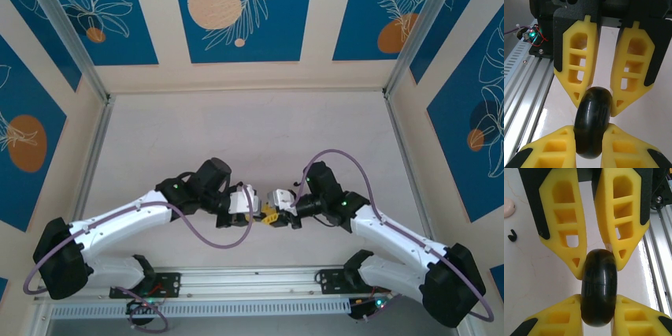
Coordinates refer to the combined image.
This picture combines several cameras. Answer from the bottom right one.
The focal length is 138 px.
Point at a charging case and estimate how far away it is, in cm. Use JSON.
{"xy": [599, 290], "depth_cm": 7.0}
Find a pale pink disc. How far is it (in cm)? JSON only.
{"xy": [504, 207], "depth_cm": 30.4}
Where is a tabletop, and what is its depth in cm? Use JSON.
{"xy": [536, 283], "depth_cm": 25.6}
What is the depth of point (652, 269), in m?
0.253
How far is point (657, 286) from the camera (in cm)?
24.2
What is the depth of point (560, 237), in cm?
7.7
